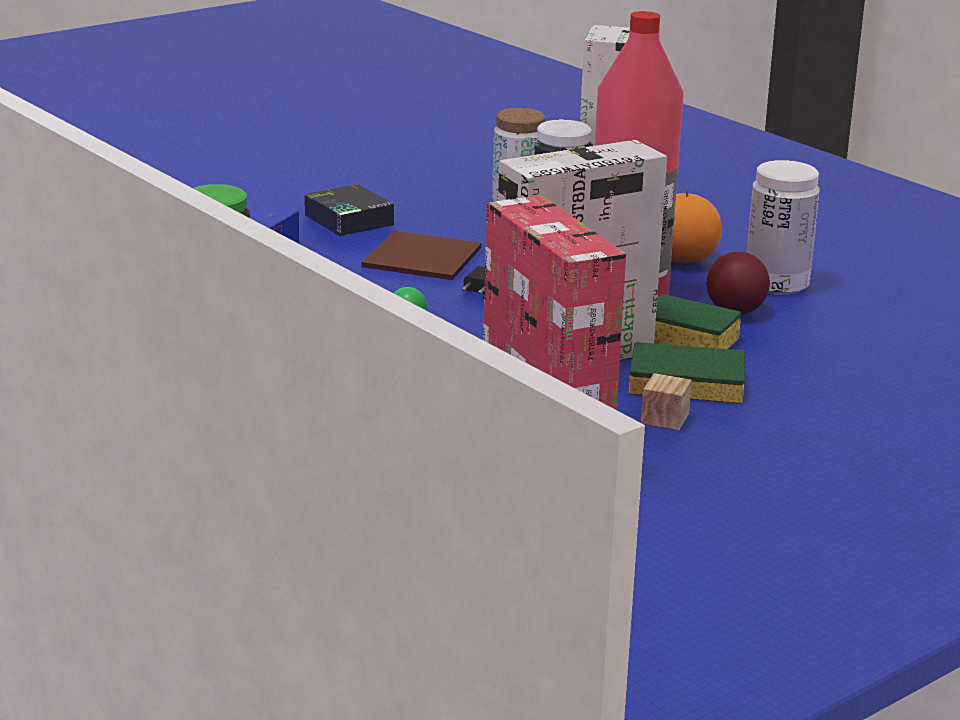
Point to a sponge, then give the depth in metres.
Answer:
[695, 323], 1.856 metres

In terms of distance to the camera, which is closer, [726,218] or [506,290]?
[506,290]

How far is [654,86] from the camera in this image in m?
1.855

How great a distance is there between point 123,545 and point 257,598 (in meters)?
0.224

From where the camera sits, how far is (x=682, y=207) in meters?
2.049

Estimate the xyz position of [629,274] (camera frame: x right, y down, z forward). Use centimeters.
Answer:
(14.6, -8.4, 180.8)

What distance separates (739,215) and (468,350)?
1.152 m

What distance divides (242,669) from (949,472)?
64.6 centimetres

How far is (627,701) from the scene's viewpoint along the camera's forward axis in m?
1.315

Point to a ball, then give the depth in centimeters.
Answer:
(738,282), 191.9 centimeters

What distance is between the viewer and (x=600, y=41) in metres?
2.087

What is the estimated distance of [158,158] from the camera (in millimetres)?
2379

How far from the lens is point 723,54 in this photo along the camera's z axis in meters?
4.910

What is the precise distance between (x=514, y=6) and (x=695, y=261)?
315.5 centimetres

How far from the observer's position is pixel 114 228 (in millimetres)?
1481

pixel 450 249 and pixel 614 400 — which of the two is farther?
pixel 450 249

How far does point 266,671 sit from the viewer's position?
1464 mm

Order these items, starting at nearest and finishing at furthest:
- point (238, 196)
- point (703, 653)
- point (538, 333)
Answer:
point (703, 653) → point (538, 333) → point (238, 196)

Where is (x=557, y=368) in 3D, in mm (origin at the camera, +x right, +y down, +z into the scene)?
(66, 7, 1581)
